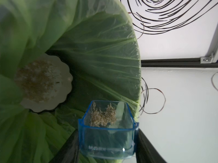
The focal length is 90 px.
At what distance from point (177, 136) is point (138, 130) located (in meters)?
0.387

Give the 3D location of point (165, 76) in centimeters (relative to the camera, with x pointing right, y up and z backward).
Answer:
(28.3, 2.5, -46.7)

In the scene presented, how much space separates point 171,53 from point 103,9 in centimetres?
45.0

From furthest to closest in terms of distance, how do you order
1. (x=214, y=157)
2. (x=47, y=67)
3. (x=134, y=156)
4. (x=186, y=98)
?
(x=186, y=98) > (x=214, y=157) > (x=47, y=67) > (x=134, y=156)

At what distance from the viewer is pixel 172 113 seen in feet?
1.262

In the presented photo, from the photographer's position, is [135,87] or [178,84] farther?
[178,84]

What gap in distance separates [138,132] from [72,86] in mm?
247

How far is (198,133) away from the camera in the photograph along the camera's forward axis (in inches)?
12.72

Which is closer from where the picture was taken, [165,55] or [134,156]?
[134,156]

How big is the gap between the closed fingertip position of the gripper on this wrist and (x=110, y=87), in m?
0.116

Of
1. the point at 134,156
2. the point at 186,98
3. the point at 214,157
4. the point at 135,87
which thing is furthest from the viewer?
the point at 186,98

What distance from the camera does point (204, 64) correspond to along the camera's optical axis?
1.279ft

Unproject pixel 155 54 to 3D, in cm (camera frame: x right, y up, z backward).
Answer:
(23.7, 12.8, -47.5)

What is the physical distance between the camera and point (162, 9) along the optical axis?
11.84 inches

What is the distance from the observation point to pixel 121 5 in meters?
0.107

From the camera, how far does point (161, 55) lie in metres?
0.462

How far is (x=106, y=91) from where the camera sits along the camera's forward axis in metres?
0.208

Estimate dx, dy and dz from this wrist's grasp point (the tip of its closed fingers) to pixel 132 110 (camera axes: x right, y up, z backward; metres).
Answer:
(0.046, -0.002, -0.083)

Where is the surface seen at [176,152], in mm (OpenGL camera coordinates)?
(239, -235, -330)

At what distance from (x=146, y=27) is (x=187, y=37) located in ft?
0.503

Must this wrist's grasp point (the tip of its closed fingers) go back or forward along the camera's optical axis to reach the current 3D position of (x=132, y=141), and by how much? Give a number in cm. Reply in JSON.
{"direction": "back", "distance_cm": 2.3}

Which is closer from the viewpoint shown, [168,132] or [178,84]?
[168,132]

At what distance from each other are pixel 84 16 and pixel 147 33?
0.378m

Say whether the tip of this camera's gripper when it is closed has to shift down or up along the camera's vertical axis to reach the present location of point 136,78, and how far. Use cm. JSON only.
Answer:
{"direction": "up", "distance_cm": 5.6}

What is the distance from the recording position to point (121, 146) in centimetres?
7.1

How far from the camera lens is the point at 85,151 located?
0.216 feet

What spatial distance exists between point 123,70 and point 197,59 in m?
0.418
